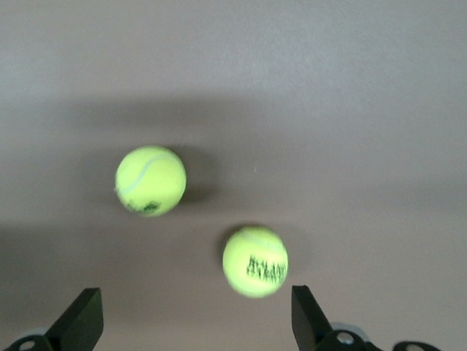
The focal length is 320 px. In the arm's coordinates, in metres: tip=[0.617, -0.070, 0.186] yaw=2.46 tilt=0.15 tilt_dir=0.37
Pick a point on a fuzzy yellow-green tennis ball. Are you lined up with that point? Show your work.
Fuzzy yellow-green tennis ball: at (151, 180)
Spot straight below the gripper: (219, 186)
Offset right in the picture ≈ -0.060 m
Offset up in the picture ≈ 0.021 m
Picture right, in the arm's axes = (cos(yaw), sin(yaw)) = (cos(2.46), sin(2.46)) = (-0.777, 0.630)
Picture up, in the arm's axes = (-sin(yaw), cos(yaw)) = (-0.630, -0.777)
Move = offset right × picture right + offset up × picture up = -0.060 × (-0.777, 0.630) + 0.021 × (-0.630, -0.777) = (0.033, -0.054) m
Target = tip + move = (0.617, -0.070) + (0.033, -0.054) = (0.650, -0.124) m
Length of the move = √(0.033² + (-0.054)²) = 0.063 m
Lined up (within 0.02 m)? 0.063 ≥ 0.02, so no
